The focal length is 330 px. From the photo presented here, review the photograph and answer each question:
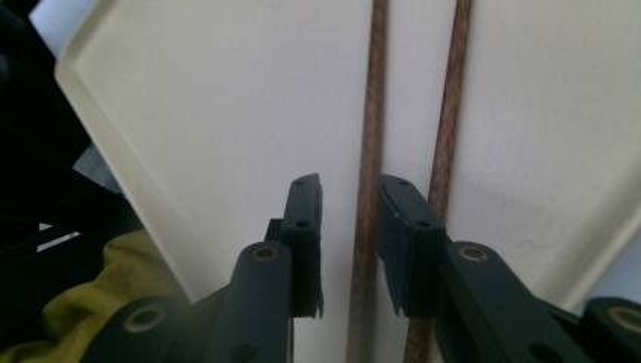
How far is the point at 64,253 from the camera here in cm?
33.5

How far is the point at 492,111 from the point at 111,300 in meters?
0.270

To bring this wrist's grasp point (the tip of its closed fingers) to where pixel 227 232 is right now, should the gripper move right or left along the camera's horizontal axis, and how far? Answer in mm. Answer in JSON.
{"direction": "left", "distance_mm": 52}

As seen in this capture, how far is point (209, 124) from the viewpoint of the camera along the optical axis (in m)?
0.183

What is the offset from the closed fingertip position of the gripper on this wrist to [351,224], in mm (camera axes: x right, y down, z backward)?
(3, 10, -13)

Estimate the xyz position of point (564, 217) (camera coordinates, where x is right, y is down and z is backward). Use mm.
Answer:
(71, 10, -94)

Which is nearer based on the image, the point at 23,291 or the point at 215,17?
the point at 215,17

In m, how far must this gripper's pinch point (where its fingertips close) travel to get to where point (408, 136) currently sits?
0.036

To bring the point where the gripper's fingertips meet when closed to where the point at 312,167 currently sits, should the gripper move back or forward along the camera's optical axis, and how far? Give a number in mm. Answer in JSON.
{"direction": "forward", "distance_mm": 29}

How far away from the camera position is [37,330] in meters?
0.264

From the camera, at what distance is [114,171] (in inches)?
7.34

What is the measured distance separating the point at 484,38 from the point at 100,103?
0.264 m

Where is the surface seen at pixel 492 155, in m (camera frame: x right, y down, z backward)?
(0.057, -0.009, -0.108)

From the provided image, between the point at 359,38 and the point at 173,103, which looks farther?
the point at 173,103

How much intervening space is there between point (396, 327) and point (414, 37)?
11.3 centimetres

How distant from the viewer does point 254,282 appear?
0.061 meters

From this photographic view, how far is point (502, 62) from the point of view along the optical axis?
0.115 m

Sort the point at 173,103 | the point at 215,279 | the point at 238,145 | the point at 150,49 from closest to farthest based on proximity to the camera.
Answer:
the point at 215,279
the point at 238,145
the point at 173,103
the point at 150,49

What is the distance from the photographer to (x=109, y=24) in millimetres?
290

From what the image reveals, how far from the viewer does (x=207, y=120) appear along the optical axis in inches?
7.27

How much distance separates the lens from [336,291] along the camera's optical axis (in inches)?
4.76

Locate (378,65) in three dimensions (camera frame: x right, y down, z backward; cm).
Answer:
(2.5, -4.9, -13.8)

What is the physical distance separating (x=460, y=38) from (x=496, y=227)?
0.238ft

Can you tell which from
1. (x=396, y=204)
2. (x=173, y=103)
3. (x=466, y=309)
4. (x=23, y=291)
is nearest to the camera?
(x=466, y=309)

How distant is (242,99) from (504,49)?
0.123 metres

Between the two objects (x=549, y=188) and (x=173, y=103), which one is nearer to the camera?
(x=549, y=188)

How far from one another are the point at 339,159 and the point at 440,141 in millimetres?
41
